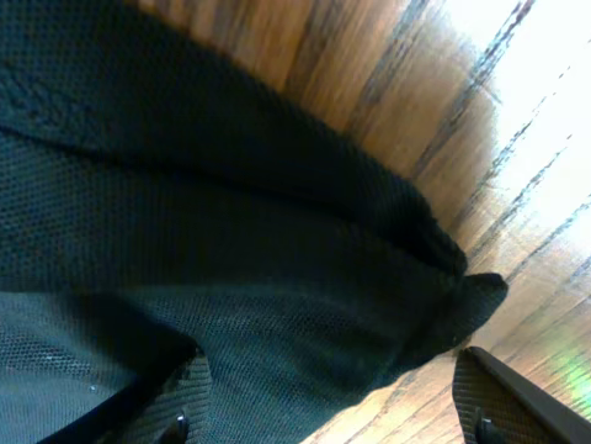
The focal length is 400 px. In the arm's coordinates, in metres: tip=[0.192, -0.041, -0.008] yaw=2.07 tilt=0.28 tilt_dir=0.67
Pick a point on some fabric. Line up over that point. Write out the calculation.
Fabric: pixel (156, 201)
Going straight down, the gripper lands at: (329, 367)
Offset right in the picture ≈ -0.025 m
Offset up in the picture ≈ 0.051 m
Picture right, in the arm's axes = (cos(yaw), sin(yaw)) = (cos(2.07), sin(2.07)) = (-0.479, 0.878)
Picture up, in the arm's axes = (-sin(yaw), cos(yaw)) = (-0.878, -0.479)
Move = offset right * picture right + offset up * picture up = -0.025 * (-0.479, 0.878) + 0.051 * (-0.878, -0.479) = (-0.033, -0.046) m
Goal = tip + move = (0.192, -0.041) + (-0.033, -0.046) = (0.159, -0.087) m
Length of the move = sqrt((-0.033)^2 + (-0.046)^2) = 0.057 m
Already lined up (within 0.02 m)? 0.057 >= 0.02, so no
